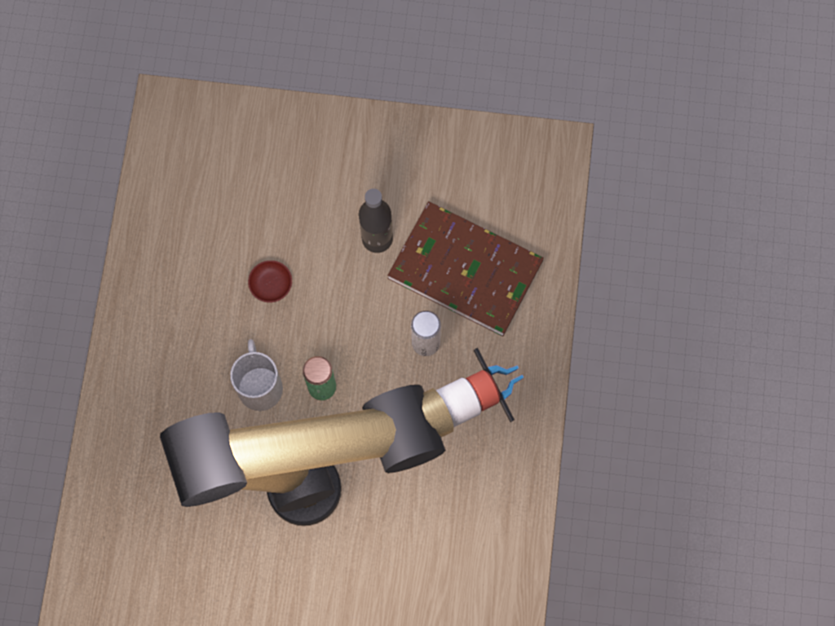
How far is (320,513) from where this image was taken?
2816 mm

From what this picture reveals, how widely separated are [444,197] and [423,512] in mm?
605

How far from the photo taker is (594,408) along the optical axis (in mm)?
3614

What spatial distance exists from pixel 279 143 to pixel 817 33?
5.037ft

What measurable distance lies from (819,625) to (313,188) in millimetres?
1502

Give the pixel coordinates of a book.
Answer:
(465, 268)

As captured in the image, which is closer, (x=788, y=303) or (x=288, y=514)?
(x=288, y=514)

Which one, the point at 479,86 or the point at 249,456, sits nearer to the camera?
the point at 249,456

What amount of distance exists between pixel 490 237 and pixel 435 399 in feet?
1.85

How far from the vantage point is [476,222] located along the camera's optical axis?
299.9 centimetres

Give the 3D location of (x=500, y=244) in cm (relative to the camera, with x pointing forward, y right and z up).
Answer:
(296.4, 15.6, 12.8)

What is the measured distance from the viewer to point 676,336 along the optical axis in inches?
144.07

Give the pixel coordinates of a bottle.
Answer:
(375,222)

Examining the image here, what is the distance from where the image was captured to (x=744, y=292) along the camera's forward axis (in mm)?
3687

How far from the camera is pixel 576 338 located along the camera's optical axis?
12.006 ft

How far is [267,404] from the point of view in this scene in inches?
112.90

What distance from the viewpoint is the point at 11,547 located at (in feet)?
11.60

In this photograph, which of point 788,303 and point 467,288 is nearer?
point 467,288

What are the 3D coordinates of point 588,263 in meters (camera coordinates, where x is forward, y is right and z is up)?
(3.709, 0.402, 0.116)
